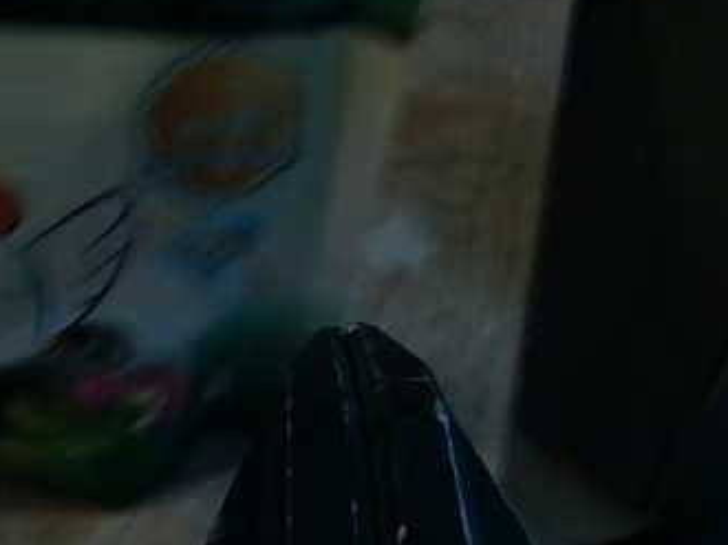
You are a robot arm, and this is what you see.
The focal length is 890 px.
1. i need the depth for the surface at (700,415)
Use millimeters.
898 mm, roughly.
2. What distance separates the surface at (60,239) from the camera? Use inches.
The surface at (60,239) sits about 4.7 in away.
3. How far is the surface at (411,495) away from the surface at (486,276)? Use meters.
Estimated: 0.156 m.
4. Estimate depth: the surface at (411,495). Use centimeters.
I'd estimate 7.4 cm.
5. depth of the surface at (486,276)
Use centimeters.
That's 22.7 cm.
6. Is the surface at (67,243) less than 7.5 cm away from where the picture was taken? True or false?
false
